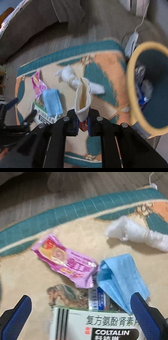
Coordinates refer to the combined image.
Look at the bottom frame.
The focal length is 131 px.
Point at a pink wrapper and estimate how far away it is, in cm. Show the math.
Pixel: (64, 261)
Edge pixels: (58, 272), (73, 250)
Apparent size = sqrt((73 - 58)^2 + (272 - 250)^2) = 27 px
Physical size ≈ 3.9 cm
Depth = focal length * physical size / apparent size = 131 * 3.9 / 27 = 18.9 cm
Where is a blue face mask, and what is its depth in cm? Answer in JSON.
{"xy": [121, 281], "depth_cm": 15.5}
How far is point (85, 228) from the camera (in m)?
0.226
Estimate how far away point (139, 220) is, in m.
0.224
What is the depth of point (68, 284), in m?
0.201
